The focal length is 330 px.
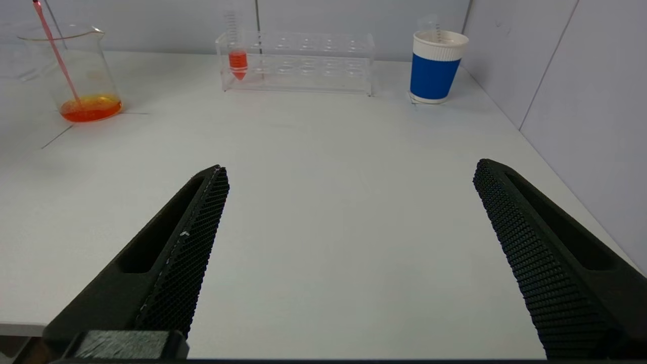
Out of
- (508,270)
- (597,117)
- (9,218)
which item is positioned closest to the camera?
(508,270)

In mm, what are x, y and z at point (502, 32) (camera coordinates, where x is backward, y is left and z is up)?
(-496, -268, 234)

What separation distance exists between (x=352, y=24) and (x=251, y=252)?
527 mm

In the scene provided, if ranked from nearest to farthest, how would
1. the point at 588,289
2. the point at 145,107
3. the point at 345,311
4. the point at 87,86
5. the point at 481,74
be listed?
the point at 588,289 → the point at 345,311 → the point at 87,86 → the point at 145,107 → the point at 481,74

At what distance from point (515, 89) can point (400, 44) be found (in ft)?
0.89

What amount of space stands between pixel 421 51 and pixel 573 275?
446 mm

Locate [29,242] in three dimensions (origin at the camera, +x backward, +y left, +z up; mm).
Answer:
(-271, 246, -47)

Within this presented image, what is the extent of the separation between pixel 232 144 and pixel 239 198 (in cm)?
10.2

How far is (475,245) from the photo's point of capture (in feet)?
0.93

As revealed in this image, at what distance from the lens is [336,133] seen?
0.43 m

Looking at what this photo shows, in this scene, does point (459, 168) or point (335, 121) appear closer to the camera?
point (459, 168)

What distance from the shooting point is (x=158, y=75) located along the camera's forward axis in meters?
0.57

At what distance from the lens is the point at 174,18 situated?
24.86 inches

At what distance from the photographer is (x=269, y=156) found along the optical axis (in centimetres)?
37.8

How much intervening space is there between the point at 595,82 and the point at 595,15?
0.07 m

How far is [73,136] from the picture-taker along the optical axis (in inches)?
15.83

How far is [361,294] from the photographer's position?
24.2 centimetres

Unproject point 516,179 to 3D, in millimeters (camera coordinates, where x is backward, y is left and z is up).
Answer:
(-106, -62, 2)

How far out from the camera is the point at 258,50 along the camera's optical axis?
2.191 ft

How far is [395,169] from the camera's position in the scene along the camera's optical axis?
0.37m

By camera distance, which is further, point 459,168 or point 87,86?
point 87,86

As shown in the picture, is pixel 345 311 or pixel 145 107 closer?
pixel 345 311

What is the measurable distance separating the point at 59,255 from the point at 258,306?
0.17m
